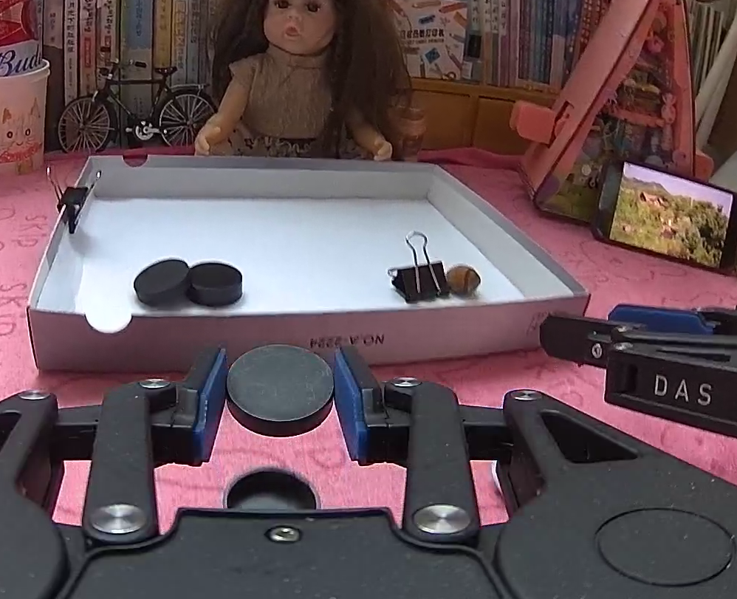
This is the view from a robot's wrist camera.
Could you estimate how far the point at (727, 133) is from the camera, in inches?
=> 28.2 in
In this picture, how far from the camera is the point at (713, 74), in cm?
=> 65.1 cm
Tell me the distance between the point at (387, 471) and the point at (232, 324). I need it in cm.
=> 9.5 cm
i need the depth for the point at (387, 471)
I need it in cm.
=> 22.5 cm
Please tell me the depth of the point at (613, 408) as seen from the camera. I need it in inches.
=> 11.2 in
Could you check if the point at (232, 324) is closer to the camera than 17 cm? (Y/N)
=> N
